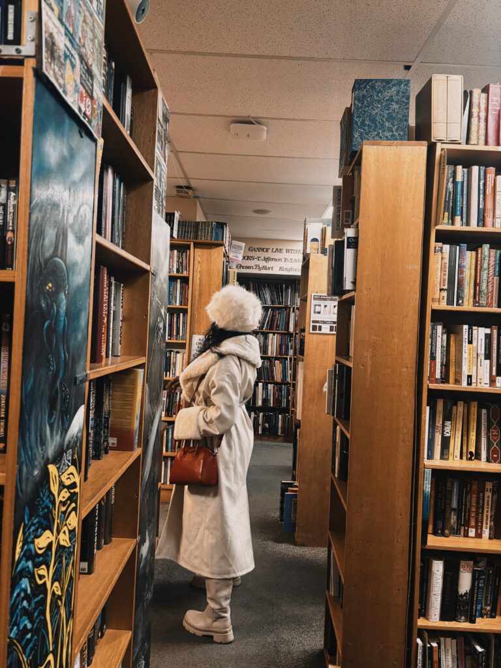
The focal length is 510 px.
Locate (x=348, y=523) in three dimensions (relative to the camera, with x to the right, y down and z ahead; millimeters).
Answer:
(353, 686, 1843)

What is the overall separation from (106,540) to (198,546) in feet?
2.96

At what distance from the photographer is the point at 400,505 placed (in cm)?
184

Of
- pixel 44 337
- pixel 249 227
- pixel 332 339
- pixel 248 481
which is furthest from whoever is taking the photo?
pixel 249 227

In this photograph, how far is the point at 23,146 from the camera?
0.74 m

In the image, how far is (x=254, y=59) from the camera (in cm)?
222

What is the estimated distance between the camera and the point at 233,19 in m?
1.92

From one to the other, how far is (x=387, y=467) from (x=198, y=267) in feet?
9.44

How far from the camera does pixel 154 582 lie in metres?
2.90

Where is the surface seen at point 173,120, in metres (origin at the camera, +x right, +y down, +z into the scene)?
(-0.45, -1.25, 2.97)

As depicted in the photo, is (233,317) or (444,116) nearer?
(444,116)

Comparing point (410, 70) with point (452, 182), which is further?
point (410, 70)

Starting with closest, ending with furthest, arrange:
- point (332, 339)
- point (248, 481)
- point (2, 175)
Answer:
point (2, 175) < point (332, 339) < point (248, 481)

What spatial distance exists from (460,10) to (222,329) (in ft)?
5.14

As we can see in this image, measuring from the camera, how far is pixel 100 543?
149 cm

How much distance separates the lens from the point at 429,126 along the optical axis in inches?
74.3

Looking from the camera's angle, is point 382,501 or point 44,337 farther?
point 382,501

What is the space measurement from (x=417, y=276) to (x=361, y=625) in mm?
1273

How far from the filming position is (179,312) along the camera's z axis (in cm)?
439

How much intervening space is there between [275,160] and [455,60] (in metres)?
1.52

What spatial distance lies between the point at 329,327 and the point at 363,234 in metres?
1.69

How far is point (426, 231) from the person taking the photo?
6.22 ft

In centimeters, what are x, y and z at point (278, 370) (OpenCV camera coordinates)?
(39, 50, 697)
